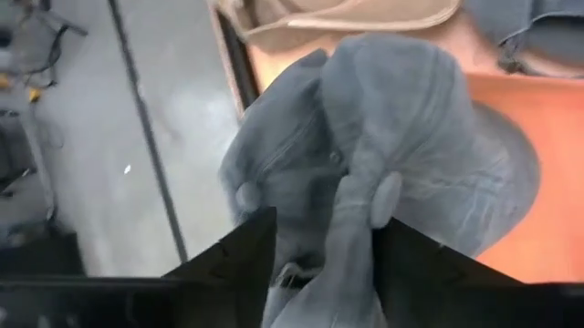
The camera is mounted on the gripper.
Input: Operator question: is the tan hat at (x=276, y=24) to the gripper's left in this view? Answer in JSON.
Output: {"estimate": true}
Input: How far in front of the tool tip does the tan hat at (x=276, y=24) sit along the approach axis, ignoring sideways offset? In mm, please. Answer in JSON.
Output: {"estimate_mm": 204}
